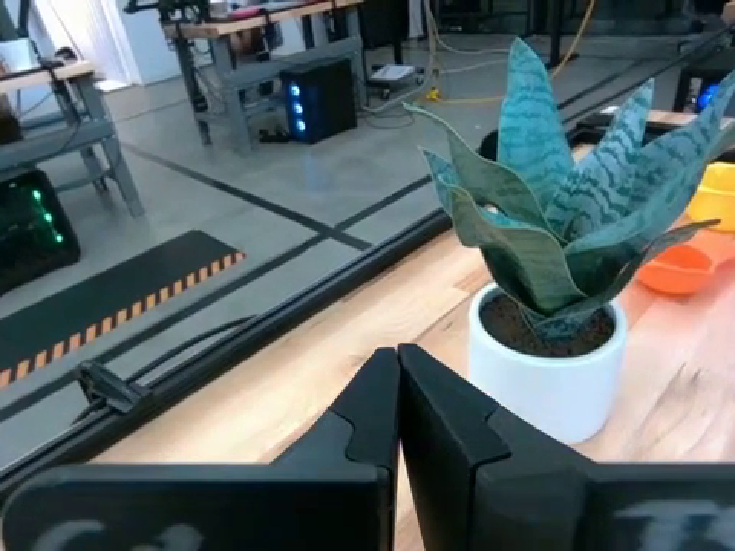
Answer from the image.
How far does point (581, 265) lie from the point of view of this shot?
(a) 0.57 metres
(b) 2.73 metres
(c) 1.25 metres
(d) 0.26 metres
(d) 0.26 metres
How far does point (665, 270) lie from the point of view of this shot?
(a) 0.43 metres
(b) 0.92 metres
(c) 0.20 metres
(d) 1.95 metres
(a) 0.43 metres
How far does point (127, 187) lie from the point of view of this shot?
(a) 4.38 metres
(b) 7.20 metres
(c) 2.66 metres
(c) 2.66 metres
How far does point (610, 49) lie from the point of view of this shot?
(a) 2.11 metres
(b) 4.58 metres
(b) 4.58 metres
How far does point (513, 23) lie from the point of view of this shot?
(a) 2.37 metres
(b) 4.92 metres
(b) 4.92 metres
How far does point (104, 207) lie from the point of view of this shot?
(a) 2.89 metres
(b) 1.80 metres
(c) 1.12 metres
(a) 2.89 metres
